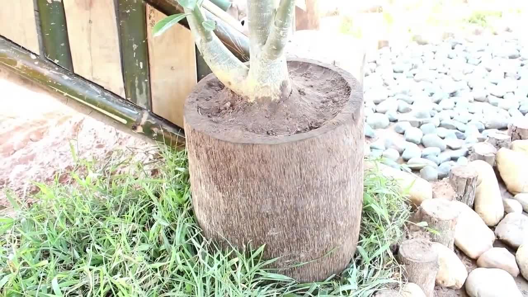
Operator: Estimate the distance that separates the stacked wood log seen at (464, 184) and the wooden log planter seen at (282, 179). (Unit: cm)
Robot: Close to 66.6 centimetres.
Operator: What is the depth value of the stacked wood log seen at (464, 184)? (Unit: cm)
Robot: About 176.5 centimetres from the camera.
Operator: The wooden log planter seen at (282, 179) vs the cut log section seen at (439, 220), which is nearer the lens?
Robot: That's the wooden log planter.
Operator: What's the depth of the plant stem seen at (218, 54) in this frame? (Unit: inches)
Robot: 53.9 inches.
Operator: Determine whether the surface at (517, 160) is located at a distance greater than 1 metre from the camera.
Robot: Yes.
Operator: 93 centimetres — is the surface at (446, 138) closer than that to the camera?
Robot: No.
